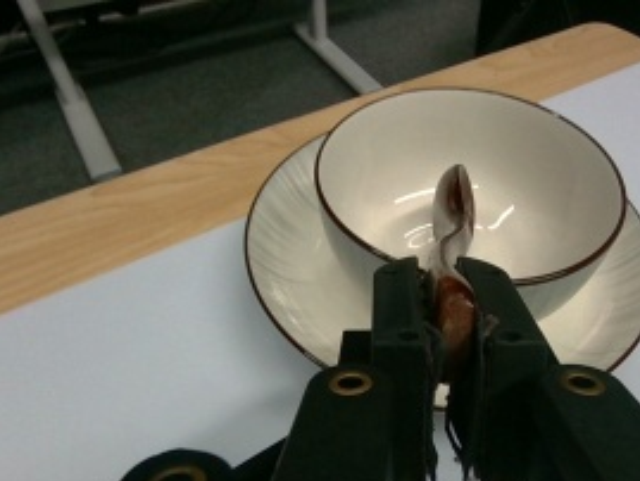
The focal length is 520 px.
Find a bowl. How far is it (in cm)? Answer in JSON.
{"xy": [543, 172], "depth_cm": 22.3}
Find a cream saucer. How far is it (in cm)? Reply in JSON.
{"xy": [315, 303], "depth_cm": 22.1}
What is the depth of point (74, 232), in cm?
29.1
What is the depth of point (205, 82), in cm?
154.8
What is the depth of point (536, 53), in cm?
45.2
